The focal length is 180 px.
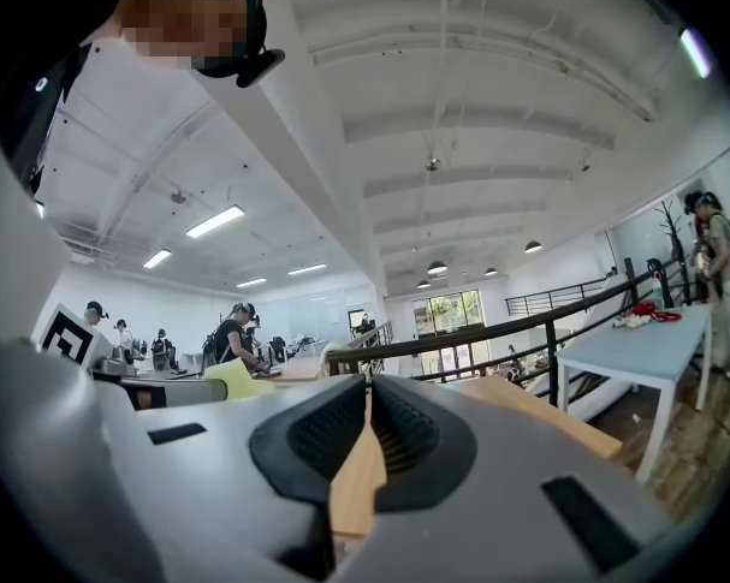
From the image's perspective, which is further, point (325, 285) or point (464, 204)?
point (325, 285)

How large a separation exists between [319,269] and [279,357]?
3050 millimetres

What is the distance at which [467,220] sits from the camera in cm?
444.4

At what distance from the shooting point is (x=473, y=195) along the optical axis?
360.2 centimetres

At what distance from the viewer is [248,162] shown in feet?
7.154

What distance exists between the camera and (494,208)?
158.43 inches

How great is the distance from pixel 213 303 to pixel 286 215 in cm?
422.8

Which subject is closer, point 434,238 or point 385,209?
point 385,209

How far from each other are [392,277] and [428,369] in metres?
4.029

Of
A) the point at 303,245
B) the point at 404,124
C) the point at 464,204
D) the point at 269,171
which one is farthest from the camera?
the point at 303,245

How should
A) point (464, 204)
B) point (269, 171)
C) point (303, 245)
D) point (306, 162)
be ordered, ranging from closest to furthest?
point (306, 162) < point (269, 171) < point (464, 204) < point (303, 245)

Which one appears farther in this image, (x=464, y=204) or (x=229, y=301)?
(x=229, y=301)

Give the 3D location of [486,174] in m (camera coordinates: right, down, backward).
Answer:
(2.506, -2.414, -2.932)

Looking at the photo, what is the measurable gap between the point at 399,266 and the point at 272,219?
4565 millimetres

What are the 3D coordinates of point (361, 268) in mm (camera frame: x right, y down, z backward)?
(-72, -457, -3598)

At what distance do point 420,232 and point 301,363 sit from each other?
454.7cm

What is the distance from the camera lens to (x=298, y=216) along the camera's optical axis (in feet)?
12.788

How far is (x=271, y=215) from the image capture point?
3.630 m

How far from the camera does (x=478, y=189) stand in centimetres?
339.2

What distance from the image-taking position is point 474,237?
5155 millimetres

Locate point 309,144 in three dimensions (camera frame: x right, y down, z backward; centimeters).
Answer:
(-37.3, -97.3, -98.4)

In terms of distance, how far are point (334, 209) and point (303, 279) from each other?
495.7cm

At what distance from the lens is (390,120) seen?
1847 millimetres
